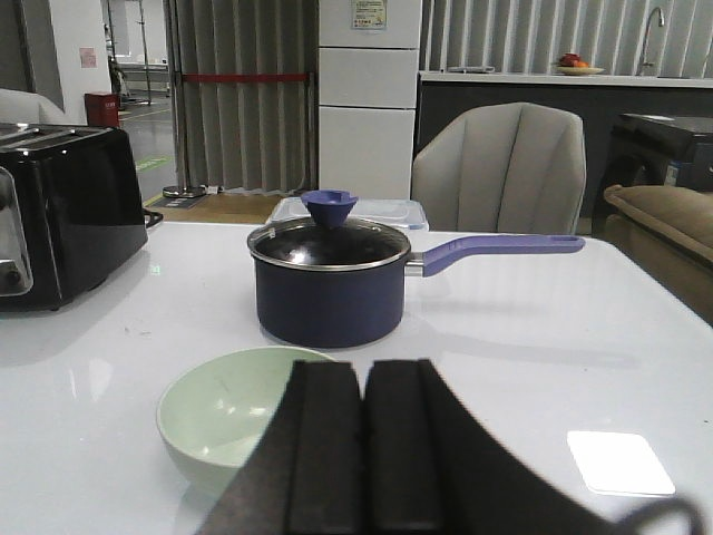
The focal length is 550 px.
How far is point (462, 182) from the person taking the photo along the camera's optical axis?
5.514 feet

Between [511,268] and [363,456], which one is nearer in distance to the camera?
[363,456]

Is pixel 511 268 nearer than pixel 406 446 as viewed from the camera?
No

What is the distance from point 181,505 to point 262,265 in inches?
9.19

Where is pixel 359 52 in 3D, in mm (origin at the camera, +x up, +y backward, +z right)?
(1238, -3384, 39)

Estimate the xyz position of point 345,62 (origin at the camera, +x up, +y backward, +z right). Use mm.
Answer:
(1188, -3414, -44)

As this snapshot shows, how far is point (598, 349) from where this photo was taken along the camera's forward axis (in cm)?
56.6

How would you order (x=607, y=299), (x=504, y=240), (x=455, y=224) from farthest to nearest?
(x=455, y=224), (x=607, y=299), (x=504, y=240)

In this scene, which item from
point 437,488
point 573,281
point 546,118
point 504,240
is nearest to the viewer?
point 437,488

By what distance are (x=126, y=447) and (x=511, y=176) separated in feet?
4.710

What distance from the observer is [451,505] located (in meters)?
0.076

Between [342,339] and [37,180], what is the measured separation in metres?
0.348

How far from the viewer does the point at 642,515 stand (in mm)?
357

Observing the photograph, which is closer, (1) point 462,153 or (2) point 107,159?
(2) point 107,159

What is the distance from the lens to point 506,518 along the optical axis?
0.231 ft

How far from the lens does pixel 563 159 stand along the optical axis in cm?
151.1

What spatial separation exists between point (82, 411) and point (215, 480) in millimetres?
186

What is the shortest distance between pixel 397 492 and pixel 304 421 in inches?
0.80

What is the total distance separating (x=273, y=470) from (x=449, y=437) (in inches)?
1.10

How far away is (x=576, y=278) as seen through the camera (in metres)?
0.752

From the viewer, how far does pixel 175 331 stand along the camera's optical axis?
1.902ft

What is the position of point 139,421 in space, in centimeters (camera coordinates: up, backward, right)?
(-13.2, -43.7, -16.9)

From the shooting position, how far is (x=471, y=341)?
1.882 feet
